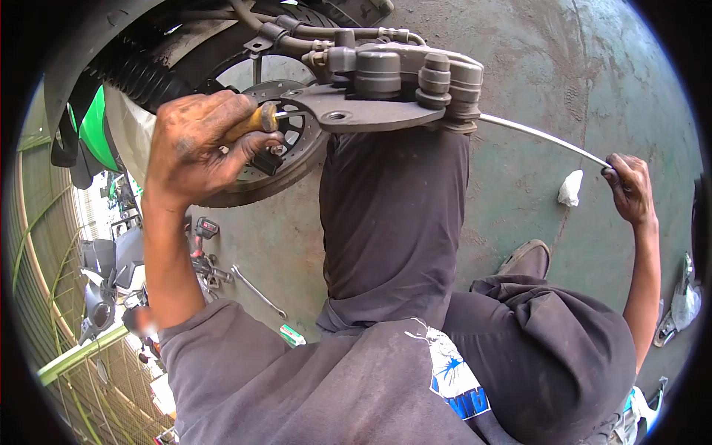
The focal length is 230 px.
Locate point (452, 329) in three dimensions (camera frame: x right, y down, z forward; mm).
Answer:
(124, 133, 267)

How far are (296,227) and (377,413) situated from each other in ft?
2.093

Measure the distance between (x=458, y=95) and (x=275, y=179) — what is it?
461 mm

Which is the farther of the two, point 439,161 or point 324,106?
point 439,161

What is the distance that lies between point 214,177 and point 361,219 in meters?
0.149

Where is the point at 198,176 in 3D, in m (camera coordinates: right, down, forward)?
(-0.123, -0.041, 0.141)

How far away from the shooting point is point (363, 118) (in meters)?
0.110

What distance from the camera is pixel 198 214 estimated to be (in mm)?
1109

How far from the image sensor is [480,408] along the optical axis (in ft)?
0.455

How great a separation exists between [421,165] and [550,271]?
17.98 inches

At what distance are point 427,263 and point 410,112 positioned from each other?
175mm

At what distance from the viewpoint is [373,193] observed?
8.74 inches

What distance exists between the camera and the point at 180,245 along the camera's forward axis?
182mm

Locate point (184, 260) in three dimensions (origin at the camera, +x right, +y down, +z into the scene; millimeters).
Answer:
(-191, 34, 197)

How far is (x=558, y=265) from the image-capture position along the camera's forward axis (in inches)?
14.81

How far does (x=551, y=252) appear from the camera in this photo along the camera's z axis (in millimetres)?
380

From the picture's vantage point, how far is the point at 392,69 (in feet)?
0.379

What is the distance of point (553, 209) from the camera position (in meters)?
0.360

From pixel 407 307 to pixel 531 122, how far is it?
17.12 inches
